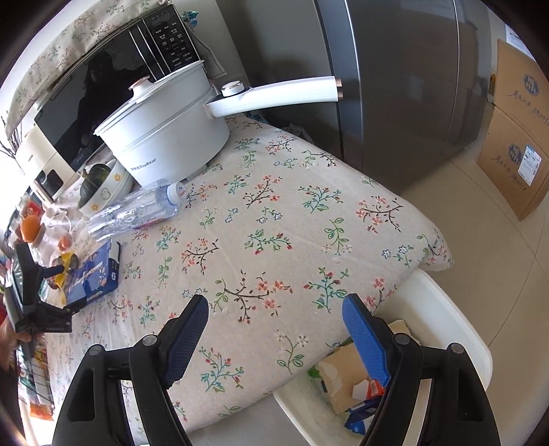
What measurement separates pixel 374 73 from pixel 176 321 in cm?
39.1

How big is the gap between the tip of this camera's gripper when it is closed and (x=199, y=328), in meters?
0.052

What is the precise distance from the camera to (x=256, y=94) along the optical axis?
0.252m

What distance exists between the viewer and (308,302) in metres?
0.183

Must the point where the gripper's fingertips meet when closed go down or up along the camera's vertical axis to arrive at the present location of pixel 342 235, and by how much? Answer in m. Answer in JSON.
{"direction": "up", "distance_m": 0.043}

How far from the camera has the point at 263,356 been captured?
166mm

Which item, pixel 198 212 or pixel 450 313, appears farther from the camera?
pixel 198 212

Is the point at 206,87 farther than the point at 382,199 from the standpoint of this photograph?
Yes

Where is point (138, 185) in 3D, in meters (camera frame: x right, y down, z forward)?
(-0.314, -0.128, 0.396)

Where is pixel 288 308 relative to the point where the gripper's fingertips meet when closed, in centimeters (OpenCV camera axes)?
(1.0, 2.4, 5.6)

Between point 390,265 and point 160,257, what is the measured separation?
0.928 ft

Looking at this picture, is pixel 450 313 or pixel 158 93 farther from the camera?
pixel 158 93

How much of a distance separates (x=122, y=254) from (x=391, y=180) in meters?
0.608

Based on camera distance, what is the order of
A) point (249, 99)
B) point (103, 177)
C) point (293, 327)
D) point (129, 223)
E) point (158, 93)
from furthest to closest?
1. point (103, 177)
2. point (129, 223)
3. point (249, 99)
4. point (158, 93)
5. point (293, 327)

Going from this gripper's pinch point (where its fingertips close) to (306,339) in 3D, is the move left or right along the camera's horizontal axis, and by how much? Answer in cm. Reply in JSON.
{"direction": "right", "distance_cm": 2.4}

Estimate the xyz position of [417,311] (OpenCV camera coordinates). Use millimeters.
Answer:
(200, 100, 240)

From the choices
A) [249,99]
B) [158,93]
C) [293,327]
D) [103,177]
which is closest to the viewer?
[293,327]

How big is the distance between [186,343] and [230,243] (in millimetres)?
169

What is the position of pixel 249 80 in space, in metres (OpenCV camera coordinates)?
(-0.103, -0.633, 0.648)

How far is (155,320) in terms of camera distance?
0.212m

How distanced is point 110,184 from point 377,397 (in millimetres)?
662

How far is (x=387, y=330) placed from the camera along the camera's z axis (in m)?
0.076

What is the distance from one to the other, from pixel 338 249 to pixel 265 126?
1.005 ft

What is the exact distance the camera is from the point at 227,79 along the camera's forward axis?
64.7 cm

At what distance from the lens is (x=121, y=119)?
200 mm

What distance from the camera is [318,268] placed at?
0.197 metres

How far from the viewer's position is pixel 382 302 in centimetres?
16.9
